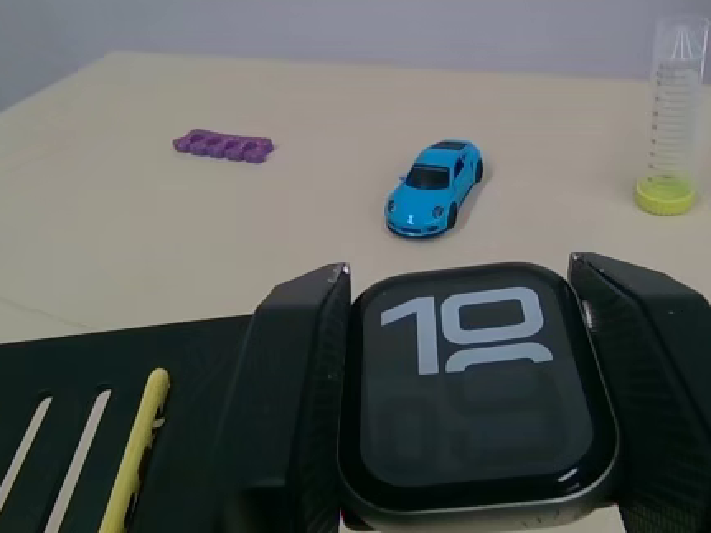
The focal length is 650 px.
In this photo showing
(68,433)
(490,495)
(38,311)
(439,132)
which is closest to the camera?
(490,495)

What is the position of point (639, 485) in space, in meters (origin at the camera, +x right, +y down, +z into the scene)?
(0.031, 0.024, 0.071)

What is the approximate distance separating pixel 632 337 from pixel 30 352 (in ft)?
0.297

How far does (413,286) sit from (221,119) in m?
0.556

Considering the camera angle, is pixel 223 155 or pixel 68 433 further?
pixel 223 155

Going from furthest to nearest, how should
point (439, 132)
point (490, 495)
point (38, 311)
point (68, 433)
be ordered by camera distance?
point (439, 132) > point (38, 311) > point (68, 433) > point (490, 495)

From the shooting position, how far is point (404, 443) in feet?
0.254

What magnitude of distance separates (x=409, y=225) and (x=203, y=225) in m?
0.156

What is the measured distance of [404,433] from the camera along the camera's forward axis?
7.8cm

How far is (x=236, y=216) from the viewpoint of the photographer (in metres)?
0.476

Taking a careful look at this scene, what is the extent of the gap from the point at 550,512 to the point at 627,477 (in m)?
0.010

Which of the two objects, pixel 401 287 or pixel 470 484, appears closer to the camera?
pixel 470 484

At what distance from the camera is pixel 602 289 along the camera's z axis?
8.3 cm

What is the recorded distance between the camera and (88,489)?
86mm

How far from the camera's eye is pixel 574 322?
0.085m

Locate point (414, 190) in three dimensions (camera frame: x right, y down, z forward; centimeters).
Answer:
(3.9, -5.0, 42.7)

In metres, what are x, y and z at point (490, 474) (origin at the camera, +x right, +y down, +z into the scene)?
(0.015, 0.023, 0.073)

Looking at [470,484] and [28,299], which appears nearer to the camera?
[470,484]

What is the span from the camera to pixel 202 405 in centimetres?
6.6

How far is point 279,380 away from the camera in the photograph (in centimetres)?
6.7

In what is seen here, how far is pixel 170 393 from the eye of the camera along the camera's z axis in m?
0.093

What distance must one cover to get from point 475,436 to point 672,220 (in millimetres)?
368

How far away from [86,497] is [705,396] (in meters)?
0.072
